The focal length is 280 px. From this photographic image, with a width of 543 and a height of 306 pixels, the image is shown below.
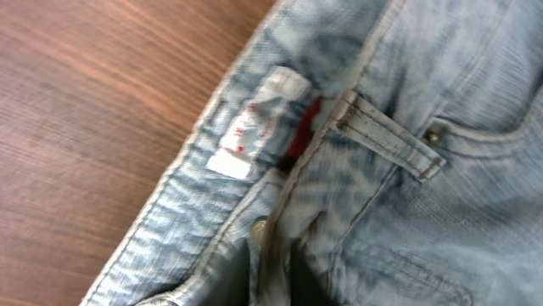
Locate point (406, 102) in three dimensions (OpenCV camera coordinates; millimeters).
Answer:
(58, -22, 118)

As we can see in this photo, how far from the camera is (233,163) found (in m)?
0.12

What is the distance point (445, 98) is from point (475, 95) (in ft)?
0.06

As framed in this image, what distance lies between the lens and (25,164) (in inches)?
4.40

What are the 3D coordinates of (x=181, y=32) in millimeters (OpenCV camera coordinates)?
(-33, -45, 101)

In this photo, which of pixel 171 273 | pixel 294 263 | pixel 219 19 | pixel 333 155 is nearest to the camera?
pixel 294 263

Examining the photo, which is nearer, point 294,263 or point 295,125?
point 294,263

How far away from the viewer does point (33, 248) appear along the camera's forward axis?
129 mm

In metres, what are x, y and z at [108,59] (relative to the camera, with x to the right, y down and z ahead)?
(-0.060, -0.035, 0.101)

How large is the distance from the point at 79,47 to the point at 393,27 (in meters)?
0.12

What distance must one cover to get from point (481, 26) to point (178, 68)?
0.417 ft

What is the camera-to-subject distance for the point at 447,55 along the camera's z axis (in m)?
0.12

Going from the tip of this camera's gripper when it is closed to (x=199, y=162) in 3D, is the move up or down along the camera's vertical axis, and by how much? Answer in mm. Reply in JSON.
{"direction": "up", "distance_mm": 30}

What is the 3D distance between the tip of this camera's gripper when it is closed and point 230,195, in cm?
4.1

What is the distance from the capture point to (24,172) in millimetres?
113

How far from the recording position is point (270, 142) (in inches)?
4.70

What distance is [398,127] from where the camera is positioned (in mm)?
121

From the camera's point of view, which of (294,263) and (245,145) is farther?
(245,145)

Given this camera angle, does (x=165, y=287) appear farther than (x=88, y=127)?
Yes

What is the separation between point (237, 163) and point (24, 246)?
0.357 ft

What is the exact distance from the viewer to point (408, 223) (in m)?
0.14

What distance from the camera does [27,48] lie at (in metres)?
0.10

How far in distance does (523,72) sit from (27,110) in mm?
213

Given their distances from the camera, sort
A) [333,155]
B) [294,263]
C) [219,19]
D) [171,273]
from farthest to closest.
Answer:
[171,273]
[333,155]
[219,19]
[294,263]

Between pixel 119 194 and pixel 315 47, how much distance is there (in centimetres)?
10.6

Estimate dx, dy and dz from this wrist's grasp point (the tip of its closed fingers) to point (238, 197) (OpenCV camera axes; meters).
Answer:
(-0.015, -0.013, 0.034)

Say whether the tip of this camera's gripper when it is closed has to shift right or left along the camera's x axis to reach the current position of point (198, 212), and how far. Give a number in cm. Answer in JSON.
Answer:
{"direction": "left", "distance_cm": 3.4}
